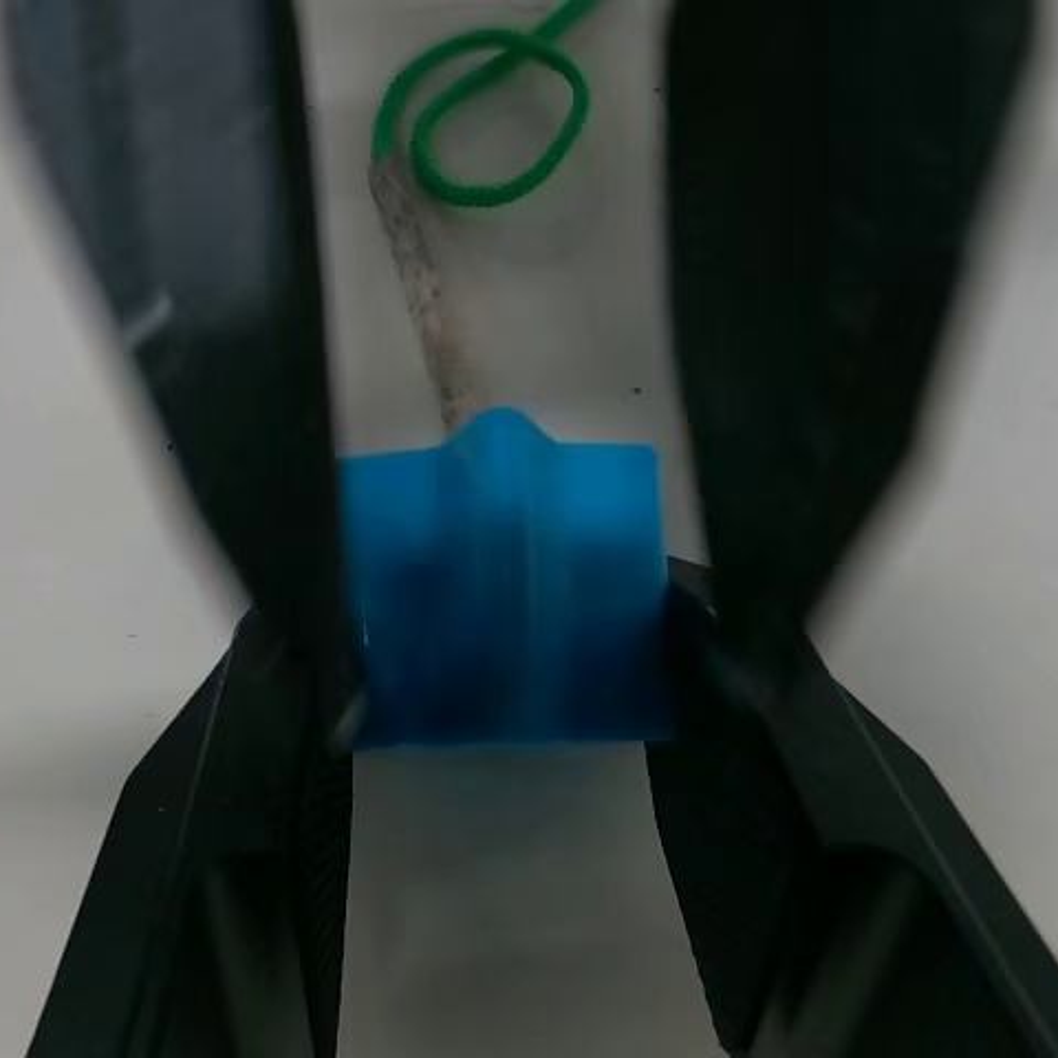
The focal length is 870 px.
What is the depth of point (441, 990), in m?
0.076
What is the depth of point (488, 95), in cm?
11.9
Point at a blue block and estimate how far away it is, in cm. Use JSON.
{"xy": [510, 591], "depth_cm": 7.6}
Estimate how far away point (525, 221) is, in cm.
11.3
